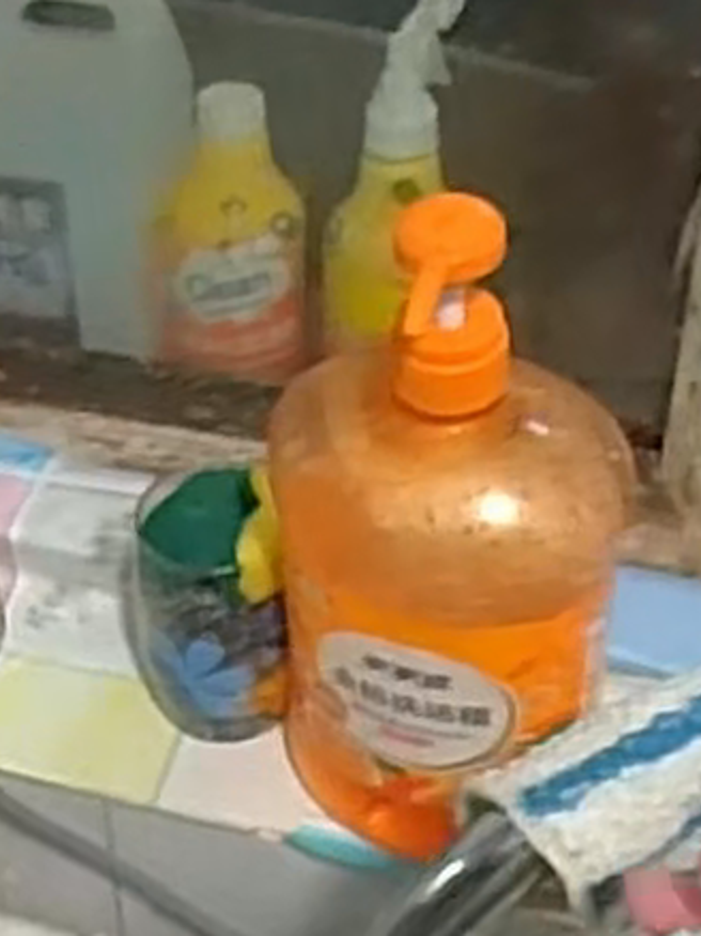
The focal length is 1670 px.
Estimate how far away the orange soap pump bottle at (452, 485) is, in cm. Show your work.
Endpoints: (410, 204), (444, 851)
Actual size ~ 21.7 cm
Size in the image = sqrt((444 - 410)**2 + (851 - 204)**2) = 648 px
Distance = focal length * actual size / size in the image = 1670 * 21.7 / 648 = 55.9 cm
